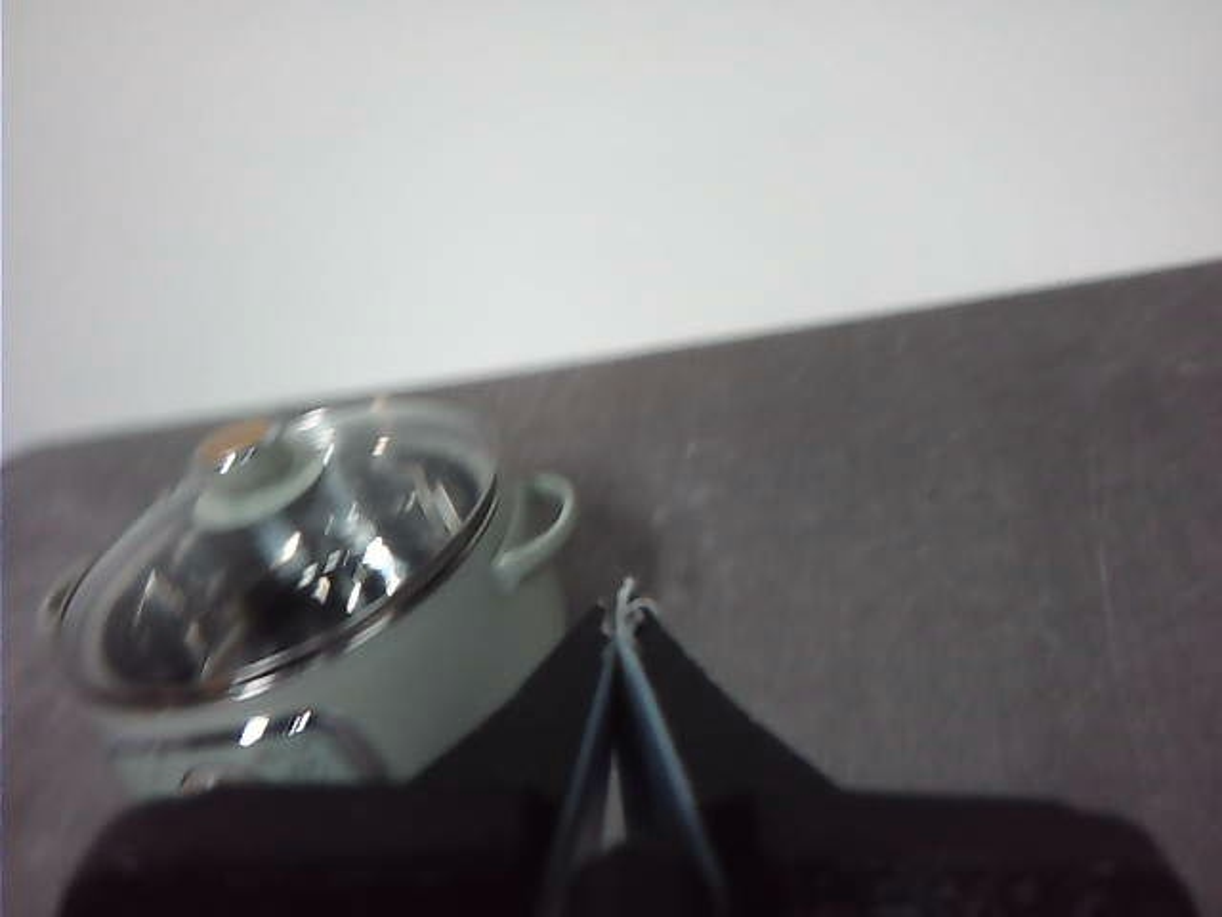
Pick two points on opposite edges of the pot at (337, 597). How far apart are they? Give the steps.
Real size: about 28.0 cm
Edges: (44, 612), (555, 578)
Size in the image = sqrt((555 - 44)^2 + (612 - 578)^2) = 512 px
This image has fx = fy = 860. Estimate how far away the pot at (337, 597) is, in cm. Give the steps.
Distance from the camera = focal length * real size / size in the image = 860 * 28.0 / 512 = 47.0 cm
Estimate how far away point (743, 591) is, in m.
0.528
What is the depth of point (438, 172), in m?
0.762
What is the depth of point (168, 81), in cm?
75.2
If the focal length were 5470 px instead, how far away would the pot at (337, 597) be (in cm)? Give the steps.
Distance from the camera = focal length * real size / size in the image = 5470 * 28.0 / 512 = 299.1 cm
